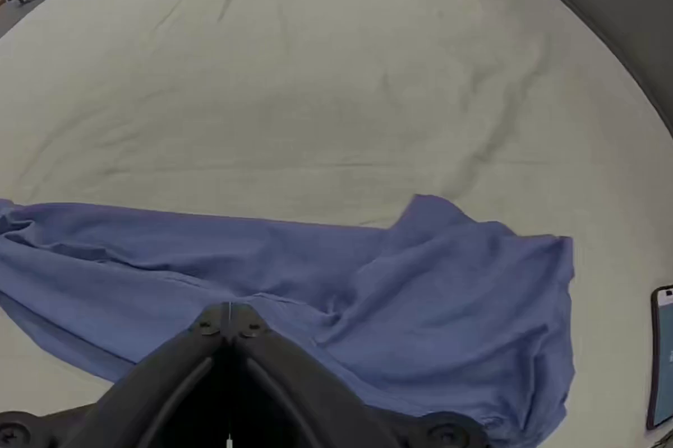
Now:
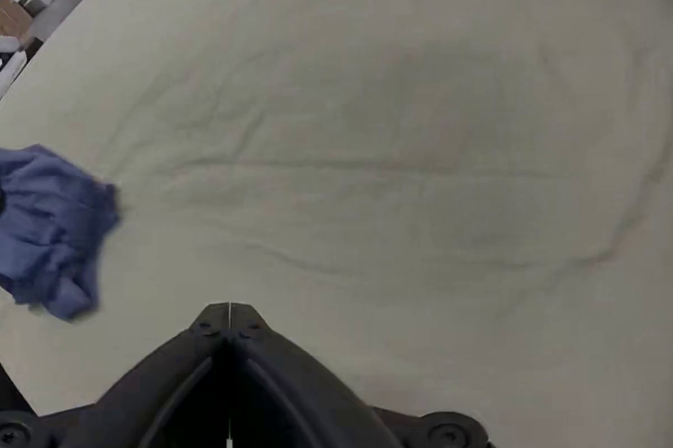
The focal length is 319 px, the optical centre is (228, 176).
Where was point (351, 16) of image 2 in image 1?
[235, 62]
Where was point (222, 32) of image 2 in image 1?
[131, 73]
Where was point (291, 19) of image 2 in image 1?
[187, 63]
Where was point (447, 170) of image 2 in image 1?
[295, 167]
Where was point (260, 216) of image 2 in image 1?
[156, 208]
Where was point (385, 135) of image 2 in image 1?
[249, 147]
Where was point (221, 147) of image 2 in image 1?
[127, 161]
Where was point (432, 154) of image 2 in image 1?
[283, 158]
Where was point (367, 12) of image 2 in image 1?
[247, 59]
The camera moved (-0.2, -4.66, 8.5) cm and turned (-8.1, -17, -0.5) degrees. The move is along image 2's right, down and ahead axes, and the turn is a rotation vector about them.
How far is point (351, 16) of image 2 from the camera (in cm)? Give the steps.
In image 1: (235, 62)
Lens distortion: too large to triangulate
Estimated depth ≈ 32.8 cm
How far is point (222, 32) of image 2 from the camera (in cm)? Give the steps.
In image 1: (131, 73)
Lens distortion: too large to triangulate
Estimated depth ≈ 42.6 cm
